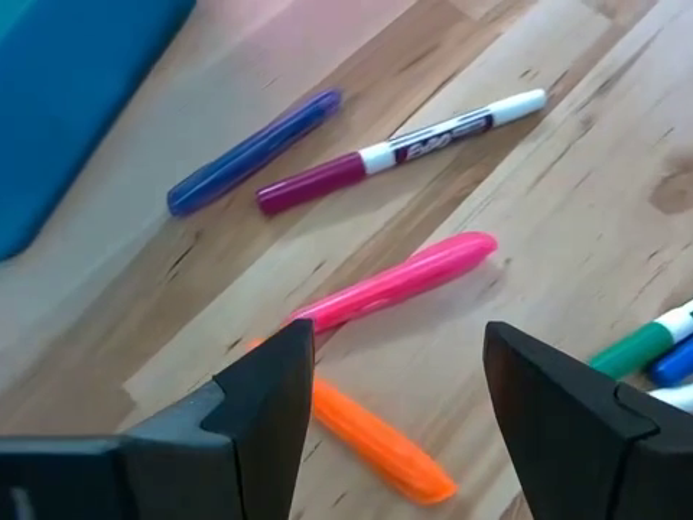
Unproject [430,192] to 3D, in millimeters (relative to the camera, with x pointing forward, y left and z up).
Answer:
(202, -37, 29)

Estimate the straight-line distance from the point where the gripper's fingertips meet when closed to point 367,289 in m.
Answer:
0.073

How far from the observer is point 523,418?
8.5 centimetres

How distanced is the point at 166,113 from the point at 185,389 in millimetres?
123

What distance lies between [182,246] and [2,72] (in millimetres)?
82

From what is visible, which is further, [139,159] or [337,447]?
[139,159]

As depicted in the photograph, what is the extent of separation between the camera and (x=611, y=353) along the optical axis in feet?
0.564

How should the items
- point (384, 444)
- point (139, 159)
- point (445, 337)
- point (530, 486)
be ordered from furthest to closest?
point (139, 159) > point (445, 337) > point (384, 444) > point (530, 486)

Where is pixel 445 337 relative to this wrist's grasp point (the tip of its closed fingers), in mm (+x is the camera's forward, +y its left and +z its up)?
(74, -25, -10)

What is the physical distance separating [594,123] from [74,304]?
0.782 ft

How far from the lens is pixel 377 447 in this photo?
0.162 meters

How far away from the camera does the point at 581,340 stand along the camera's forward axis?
0.595ft

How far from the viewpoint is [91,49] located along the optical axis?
0.188 meters

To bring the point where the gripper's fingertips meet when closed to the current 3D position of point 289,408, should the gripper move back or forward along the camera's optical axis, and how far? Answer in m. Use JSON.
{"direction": "back", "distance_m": 0.028}

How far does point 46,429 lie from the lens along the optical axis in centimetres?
17.4

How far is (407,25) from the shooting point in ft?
0.755

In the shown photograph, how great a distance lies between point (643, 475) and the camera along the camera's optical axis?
0.181ft

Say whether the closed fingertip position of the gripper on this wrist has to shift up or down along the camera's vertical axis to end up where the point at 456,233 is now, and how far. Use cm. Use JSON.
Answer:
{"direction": "up", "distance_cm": 3.1}

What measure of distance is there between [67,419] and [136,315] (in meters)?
0.044

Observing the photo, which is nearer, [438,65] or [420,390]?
[420,390]

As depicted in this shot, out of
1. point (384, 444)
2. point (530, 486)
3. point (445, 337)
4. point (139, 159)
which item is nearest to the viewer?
point (530, 486)

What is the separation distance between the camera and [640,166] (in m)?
0.205

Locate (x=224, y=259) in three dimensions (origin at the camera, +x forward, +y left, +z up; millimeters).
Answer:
(194, 50, 0)

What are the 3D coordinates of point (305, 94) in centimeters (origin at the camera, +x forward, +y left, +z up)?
(21.8, 1.9, 7.7)

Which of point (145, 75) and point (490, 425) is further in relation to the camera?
point (145, 75)

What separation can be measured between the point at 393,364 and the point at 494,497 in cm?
5.9
